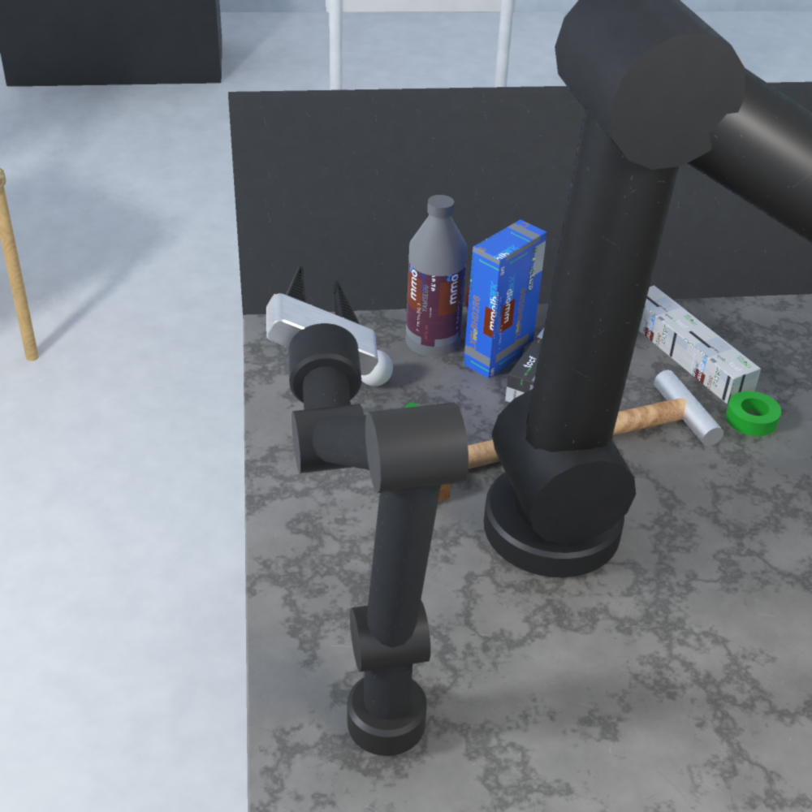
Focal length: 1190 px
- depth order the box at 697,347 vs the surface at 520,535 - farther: box at 697,347
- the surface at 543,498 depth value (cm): 111
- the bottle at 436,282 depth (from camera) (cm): 139
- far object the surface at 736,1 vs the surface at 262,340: surface at 736,1
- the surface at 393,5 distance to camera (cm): 262
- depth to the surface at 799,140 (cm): 91
